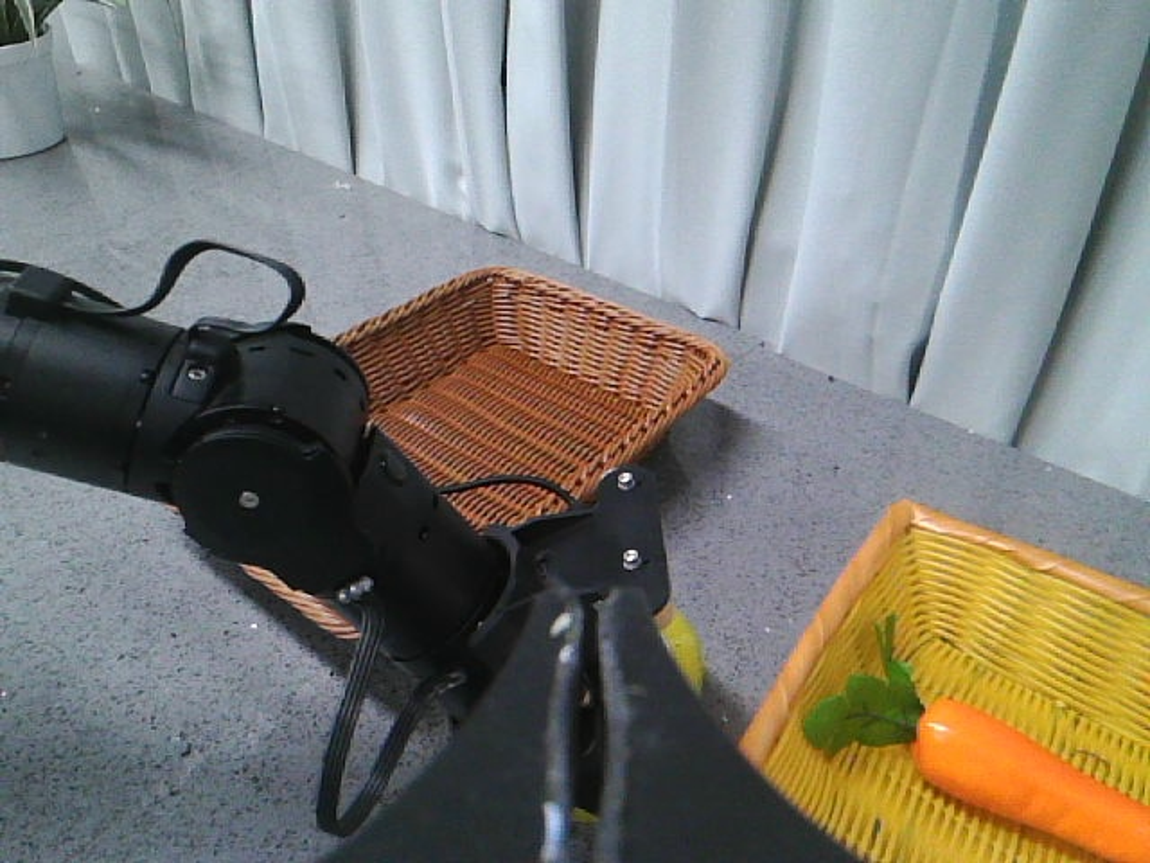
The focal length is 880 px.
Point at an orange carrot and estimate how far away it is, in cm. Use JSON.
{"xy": [973, 756], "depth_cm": 38.9}
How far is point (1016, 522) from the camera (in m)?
0.58
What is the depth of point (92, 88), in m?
1.27
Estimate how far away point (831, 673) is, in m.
0.41
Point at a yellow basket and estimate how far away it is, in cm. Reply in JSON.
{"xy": [1016, 630], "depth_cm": 46.1}
